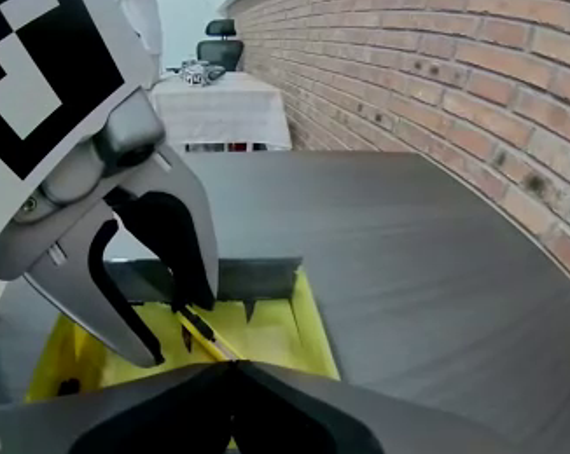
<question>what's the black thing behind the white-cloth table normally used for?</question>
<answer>sitting on</answer>
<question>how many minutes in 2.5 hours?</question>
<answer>150 minutes</answer>
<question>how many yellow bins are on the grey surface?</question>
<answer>There is one yellow bin.</answer>
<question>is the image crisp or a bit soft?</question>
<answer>It's a bit soft, with fine detail smeared.</answer>
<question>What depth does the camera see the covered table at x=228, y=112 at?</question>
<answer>114.3 cm</answer>
